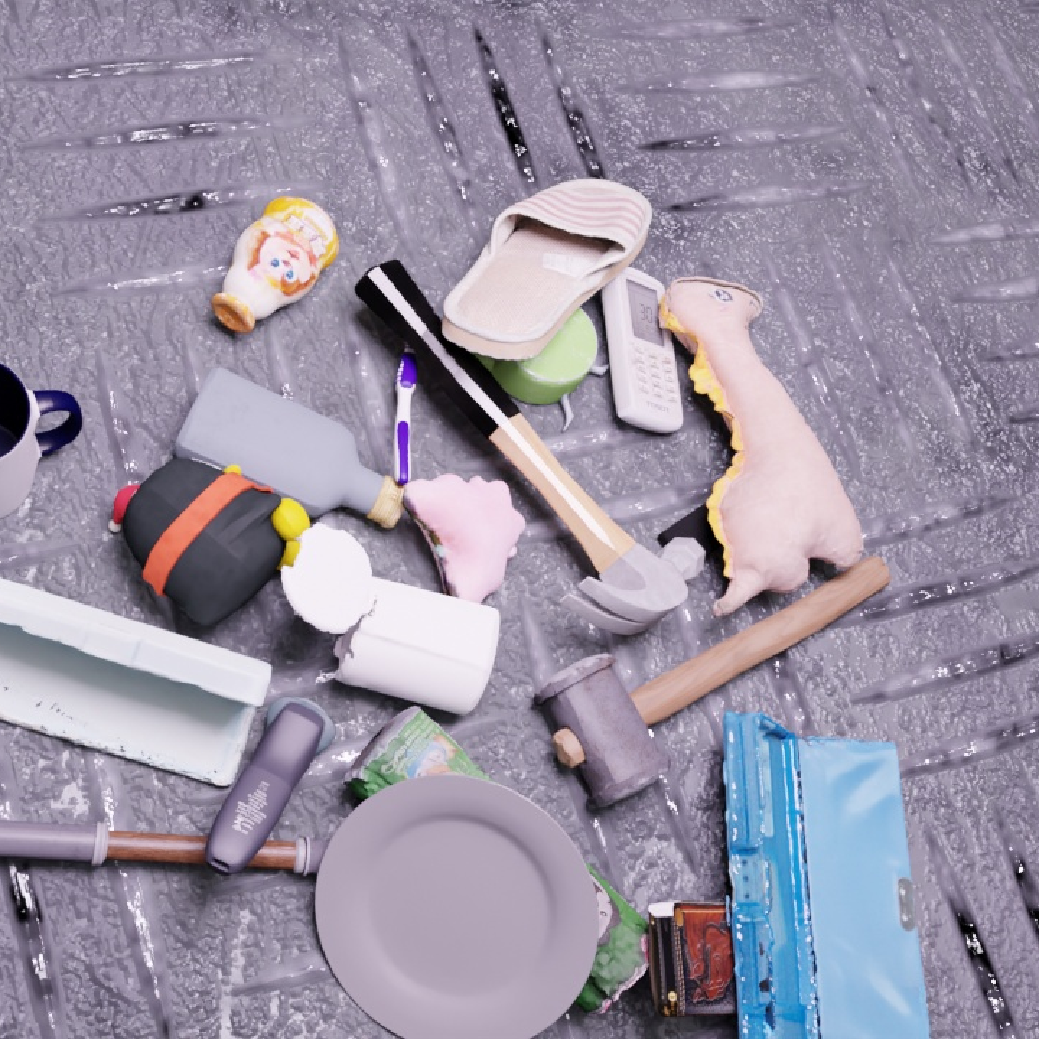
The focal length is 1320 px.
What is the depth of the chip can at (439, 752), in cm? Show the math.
Opposite edges: (372, 736), (634, 984)
True size across the view ≈ 23.4 cm
Size in the image = √((634 − 372)² + (984 − 736)²) = 361 px
Depth = focal length × true size ÷ size in the image = 1320 × 23.4 ÷ 361 = 85.6 cm
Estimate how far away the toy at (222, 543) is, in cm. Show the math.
Opposite edges: (155, 469), (263, 587)
True size across the view ≈ 10.5 cm
Size in the image = √((263 − 155)² + (587 − 469)²) = 160 px
Depth = focal length × true size ÷ size in the image = 1320 × 10.5 ÷ 160 = 86.6 cm
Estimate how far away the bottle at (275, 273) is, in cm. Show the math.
Opposite edges: (322, 208), (225, 327)
True size across the view ≈ 11.3 cm
Size in the image = √((322 − 225)² + (327 − 208)²) = 154 px
Depth = focal length × true size ÷ size in the image = 1320 × 11.3 ÷ 154 = 96.9 cm
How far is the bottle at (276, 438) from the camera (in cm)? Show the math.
Opposite edges: (190, 410), (403, 509)
True size across the view ≈ 16.5 cm
Size in the image = √((403 − 190)² + (509 − 410)²) = 235 px
Depth = focal length × true size ÷ size in the image = 1320 × 16.5 ÷ 235 = 92.7 cm
